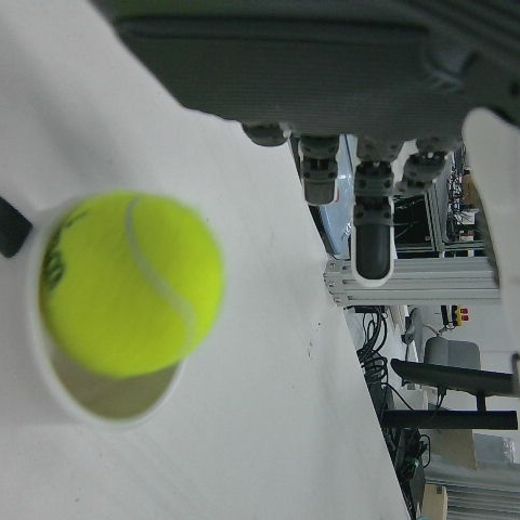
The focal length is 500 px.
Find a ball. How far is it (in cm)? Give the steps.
Pixel: (126, 285)
Edge pixels: (40, 284), (222, 284)
Span in the image = 222 - 40 = 182 px
Physical span ≈ 6.1 cm
Depth = focal length × physical span / span in the image = 500 × 6.1 / 182 = 16.8 cm
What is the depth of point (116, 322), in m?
0.163
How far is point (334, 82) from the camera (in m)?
0.083
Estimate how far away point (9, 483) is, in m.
0.251
